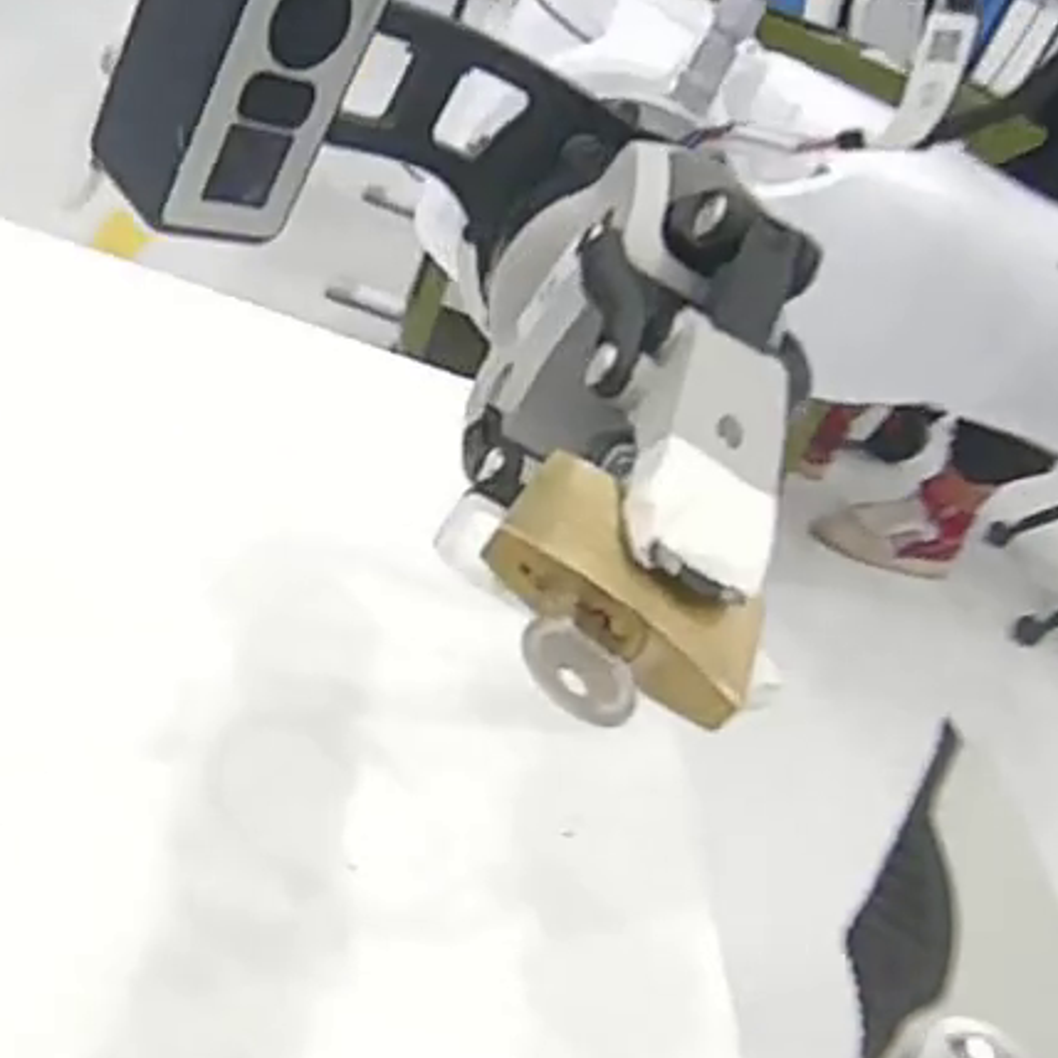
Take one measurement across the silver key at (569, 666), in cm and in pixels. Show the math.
Actual size ≈ 1.9 cm
Opposite edges: (524, 630), (629, 716)
Size in the image = √((629 − 524)² + (716 − 630)²) = 136 px
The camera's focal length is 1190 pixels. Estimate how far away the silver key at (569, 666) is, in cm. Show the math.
Distance = focal length × actual size / size in the image = 1190 × 1.9 / 136 = 16.6 cm
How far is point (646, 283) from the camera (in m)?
0.211
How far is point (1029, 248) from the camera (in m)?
0.394
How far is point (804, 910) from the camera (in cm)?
147.2
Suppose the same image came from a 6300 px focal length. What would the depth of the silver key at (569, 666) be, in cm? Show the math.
Distance = focal length × actual size / size in the image = 6300 × 1.9 / 136 = 88.0 cm
